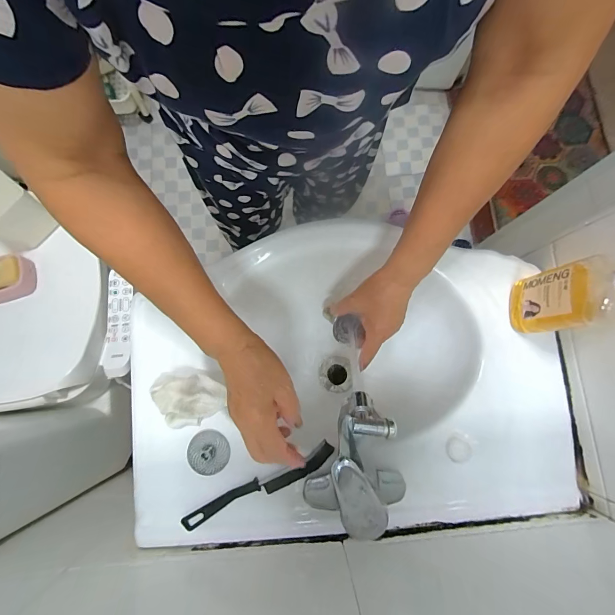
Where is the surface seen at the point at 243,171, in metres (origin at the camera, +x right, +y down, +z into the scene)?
(-0.098, -0.203, 0.490)

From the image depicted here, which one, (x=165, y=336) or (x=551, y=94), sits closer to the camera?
(x=551, y=94)

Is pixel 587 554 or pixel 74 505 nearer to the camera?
pixel 587 554

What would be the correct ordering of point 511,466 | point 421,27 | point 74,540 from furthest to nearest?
point 74,540, point 511,466, point 421,27

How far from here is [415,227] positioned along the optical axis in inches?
13.40

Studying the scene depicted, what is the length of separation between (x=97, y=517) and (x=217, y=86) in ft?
2.58

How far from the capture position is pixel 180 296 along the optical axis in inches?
11.72

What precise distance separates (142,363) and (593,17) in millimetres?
530

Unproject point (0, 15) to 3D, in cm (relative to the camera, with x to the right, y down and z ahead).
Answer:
(-15.0, -14.2, 15.6)

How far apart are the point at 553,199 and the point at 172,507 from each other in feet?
3.67

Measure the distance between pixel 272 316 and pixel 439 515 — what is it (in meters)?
0.35

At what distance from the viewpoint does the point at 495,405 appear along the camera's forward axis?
44.8 centimetres

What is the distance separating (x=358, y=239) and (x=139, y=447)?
1.347 ft

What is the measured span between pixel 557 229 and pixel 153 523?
1101 millimetres

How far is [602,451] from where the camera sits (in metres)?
0.42

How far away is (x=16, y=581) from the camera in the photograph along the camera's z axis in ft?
1.71

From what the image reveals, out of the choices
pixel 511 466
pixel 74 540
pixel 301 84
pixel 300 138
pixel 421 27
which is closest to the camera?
pixel 421 27

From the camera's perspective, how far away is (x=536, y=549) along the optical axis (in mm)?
500

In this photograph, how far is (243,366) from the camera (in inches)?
12.49

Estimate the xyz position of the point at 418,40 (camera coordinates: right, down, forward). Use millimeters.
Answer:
(72, -175, 217)

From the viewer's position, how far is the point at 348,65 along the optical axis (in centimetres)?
23.6

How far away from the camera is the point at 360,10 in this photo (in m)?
0.21

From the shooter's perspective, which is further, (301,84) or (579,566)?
(579,566)
